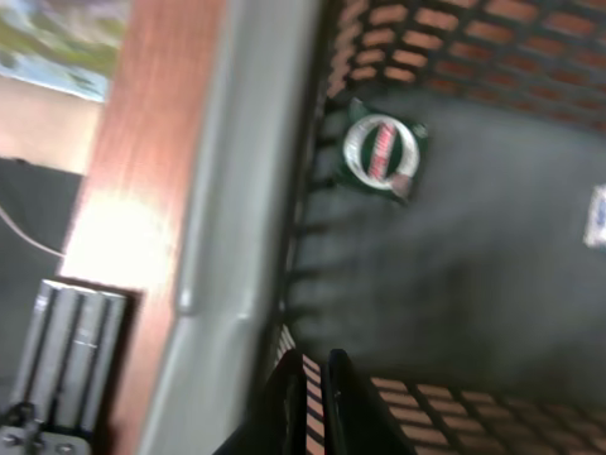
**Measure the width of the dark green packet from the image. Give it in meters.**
About 0.061 metres.

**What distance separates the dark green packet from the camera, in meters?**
It's about 0.305 metres away.

